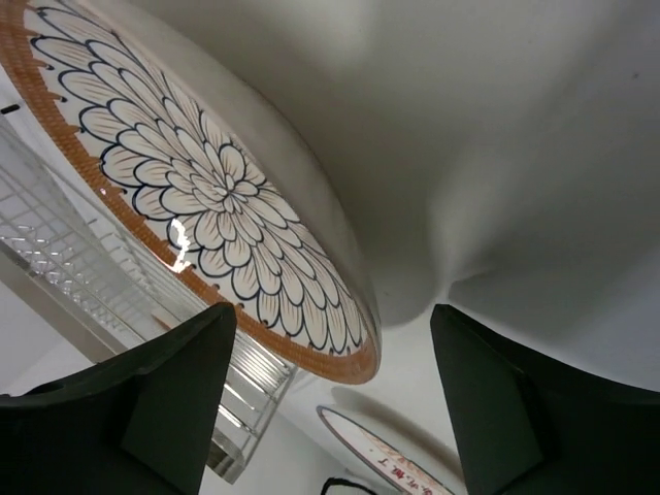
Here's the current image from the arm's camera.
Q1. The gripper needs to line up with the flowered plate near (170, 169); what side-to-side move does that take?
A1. Left 86 mm

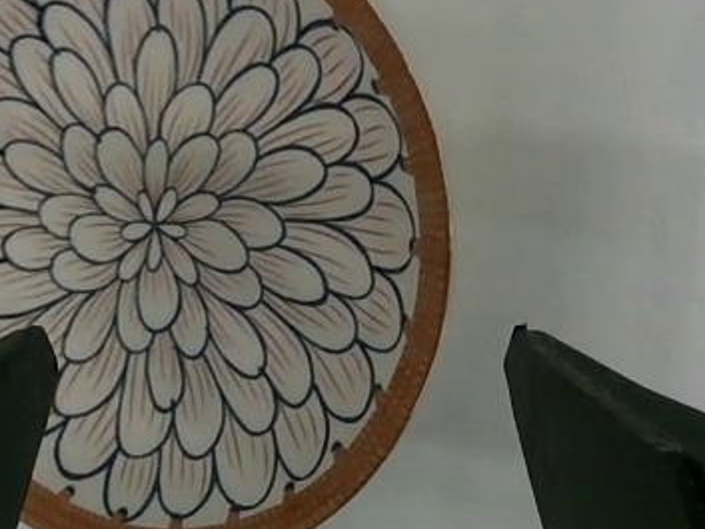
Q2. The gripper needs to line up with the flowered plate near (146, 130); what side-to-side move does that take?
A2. Left 45 mm

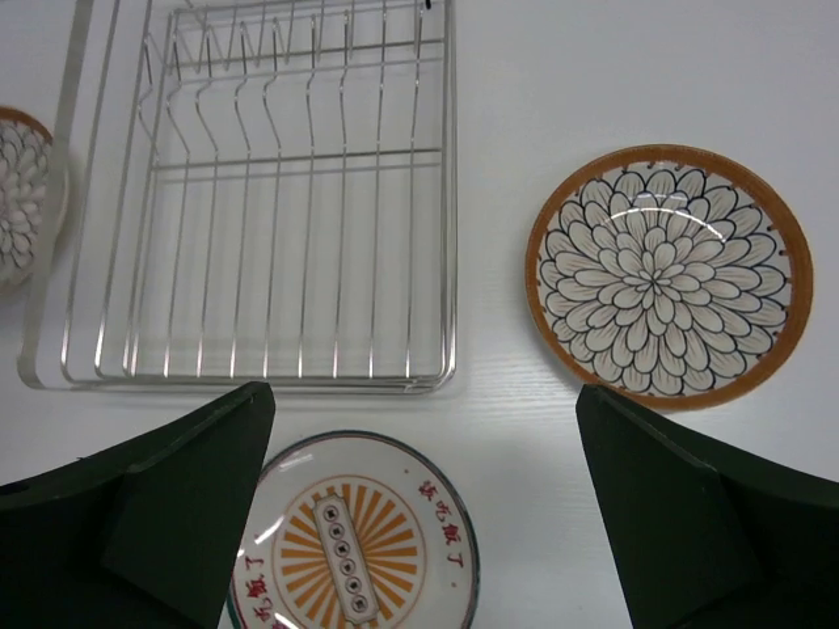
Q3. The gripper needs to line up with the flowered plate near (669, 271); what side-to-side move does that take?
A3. Right 193 mm

